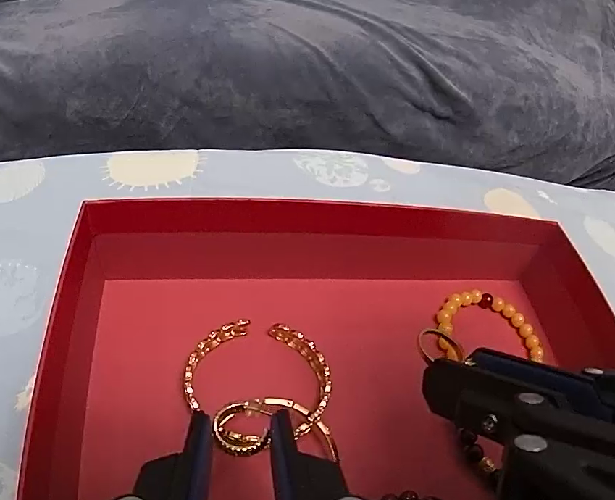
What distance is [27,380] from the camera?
15.7 centimetres

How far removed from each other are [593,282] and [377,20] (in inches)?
27.34

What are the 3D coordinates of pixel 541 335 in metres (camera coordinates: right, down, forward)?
(0.133, 0.043, 0.224)

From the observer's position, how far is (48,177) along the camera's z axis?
0.831 feet

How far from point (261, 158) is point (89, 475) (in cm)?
22.1

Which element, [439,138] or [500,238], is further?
[439,138]

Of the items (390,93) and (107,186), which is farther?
(390,93)

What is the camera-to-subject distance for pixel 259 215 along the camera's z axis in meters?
0.190

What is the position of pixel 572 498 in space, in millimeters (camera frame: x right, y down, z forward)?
(44, 37, 54)

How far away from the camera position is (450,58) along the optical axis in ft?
2.411

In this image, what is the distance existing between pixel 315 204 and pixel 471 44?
2.559 ft

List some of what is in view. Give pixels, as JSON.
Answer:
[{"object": "small gold hoop", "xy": [239, 427]}]

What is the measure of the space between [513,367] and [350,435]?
0.234ft

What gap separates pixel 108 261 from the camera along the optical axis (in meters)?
0.190

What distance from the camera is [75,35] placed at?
584 mm

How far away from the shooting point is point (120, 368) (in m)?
0.168

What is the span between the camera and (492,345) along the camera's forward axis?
21.3 centimetres

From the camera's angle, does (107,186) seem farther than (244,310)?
Yes
